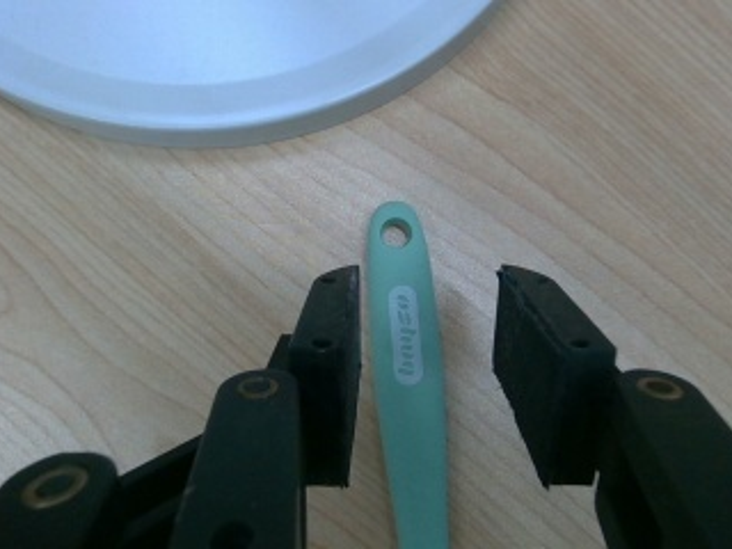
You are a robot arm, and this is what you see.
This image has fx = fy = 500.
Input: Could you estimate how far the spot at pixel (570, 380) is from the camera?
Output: about 0.070m
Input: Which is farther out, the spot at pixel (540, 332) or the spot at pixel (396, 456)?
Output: the spot at pixel (396, 456)
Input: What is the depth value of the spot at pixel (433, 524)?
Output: about 0.123m
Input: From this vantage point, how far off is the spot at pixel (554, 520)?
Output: about 0.129m
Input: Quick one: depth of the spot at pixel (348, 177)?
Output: about 0.138m
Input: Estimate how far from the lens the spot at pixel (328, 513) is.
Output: about 0.128m
